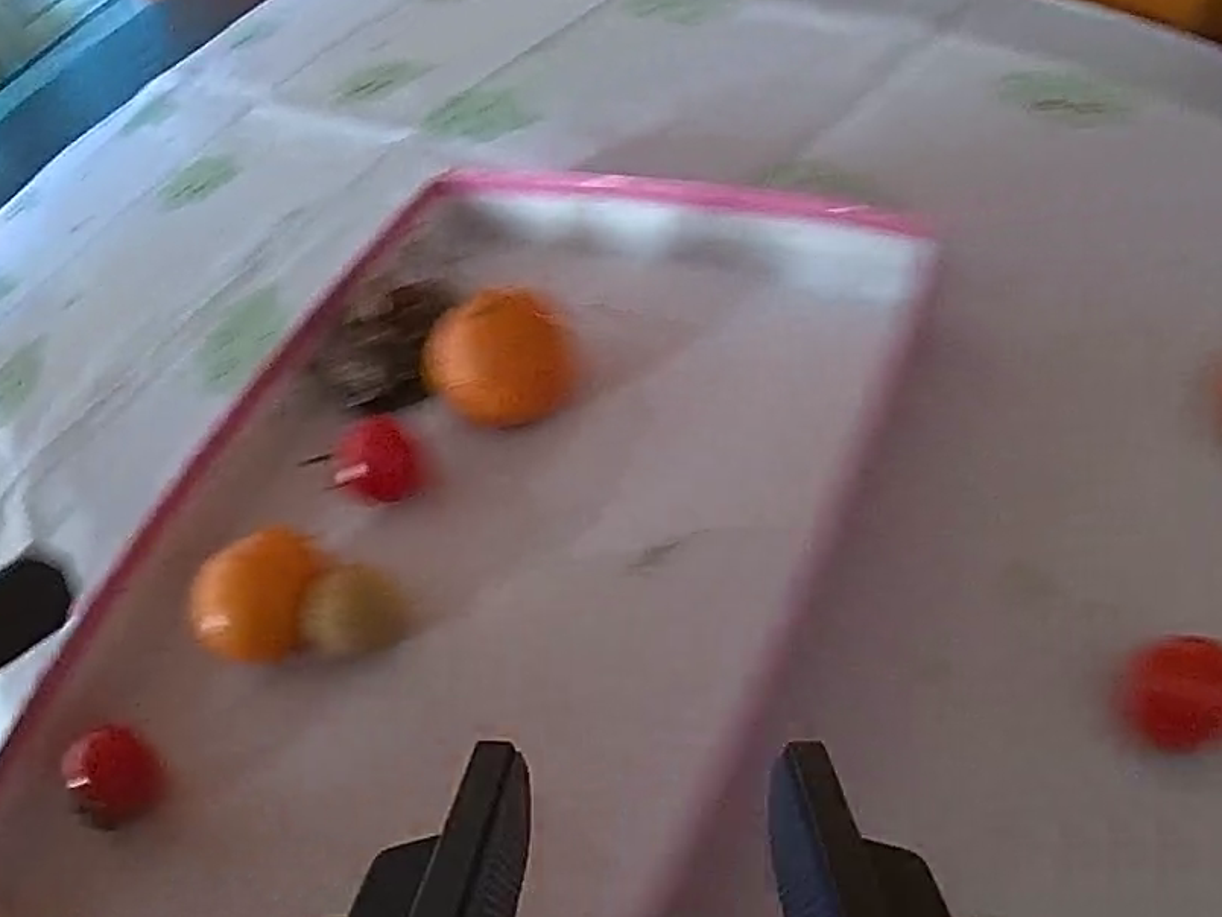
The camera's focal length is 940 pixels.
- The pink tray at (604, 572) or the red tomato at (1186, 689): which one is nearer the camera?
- The red tomato.
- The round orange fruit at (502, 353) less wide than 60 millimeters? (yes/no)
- Yes.
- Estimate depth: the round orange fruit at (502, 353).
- 25.3 centimeters.
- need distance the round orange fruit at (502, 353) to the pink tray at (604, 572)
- 6.8 centimeters.
